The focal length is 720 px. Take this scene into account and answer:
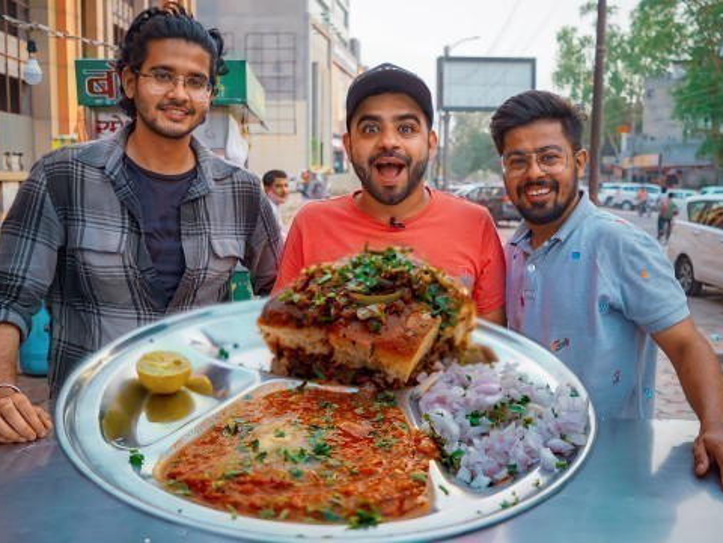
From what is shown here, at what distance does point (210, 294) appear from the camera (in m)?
3.06

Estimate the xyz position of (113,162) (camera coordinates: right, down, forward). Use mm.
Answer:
(-1002, -442, 2892)

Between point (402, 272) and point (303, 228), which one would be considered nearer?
point (402, 272)

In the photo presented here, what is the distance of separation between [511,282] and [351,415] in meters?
1.00

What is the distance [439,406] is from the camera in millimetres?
2168

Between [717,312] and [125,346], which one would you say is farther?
[717,312]

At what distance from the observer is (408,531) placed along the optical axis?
153cm

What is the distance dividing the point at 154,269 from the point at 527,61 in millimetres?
31108

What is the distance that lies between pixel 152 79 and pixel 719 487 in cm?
226

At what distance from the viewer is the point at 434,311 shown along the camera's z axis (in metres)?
2.44

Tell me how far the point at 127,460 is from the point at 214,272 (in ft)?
4.18

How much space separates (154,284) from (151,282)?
0.05ft

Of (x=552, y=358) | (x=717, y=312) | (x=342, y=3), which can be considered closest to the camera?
(x=552, y=358)

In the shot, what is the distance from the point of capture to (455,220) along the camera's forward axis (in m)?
2.84

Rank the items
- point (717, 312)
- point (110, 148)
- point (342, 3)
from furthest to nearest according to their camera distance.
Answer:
1. point (342, 3)
2. point (717, 312)
3. point (110, 148)

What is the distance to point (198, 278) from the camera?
2.98 meters

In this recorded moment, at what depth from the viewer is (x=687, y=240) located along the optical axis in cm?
1560

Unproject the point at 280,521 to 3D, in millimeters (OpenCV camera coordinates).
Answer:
(-178, 549, 1583)

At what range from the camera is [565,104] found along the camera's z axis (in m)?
2.73

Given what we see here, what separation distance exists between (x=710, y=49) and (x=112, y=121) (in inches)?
1782

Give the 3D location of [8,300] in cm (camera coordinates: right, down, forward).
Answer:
(-129, 11, 260)

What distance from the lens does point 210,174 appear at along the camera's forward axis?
3.05 metres

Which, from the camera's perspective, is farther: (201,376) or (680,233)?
(680,233)
